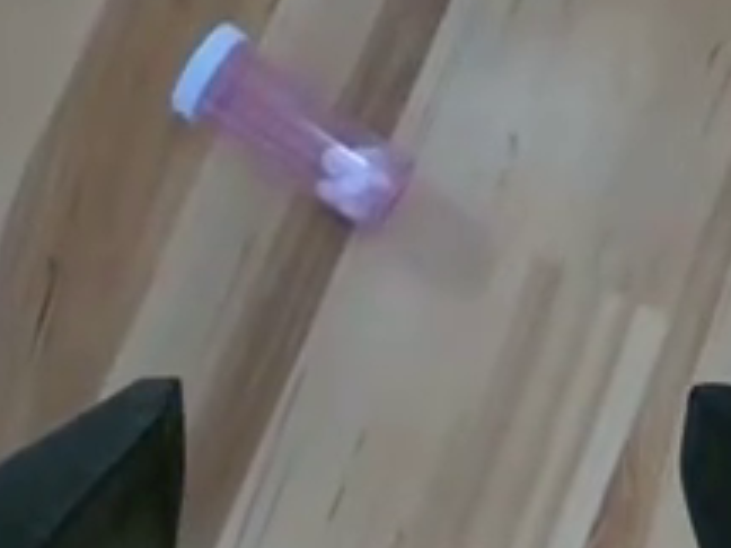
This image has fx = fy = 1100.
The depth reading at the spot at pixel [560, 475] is 29 centimetres.
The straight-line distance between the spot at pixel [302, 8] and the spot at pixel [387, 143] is 5 centimetres.
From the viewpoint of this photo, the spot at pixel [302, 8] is 31 centimetres away.
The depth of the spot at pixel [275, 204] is 30 centimetres.
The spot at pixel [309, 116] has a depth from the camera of 30 centimetres.
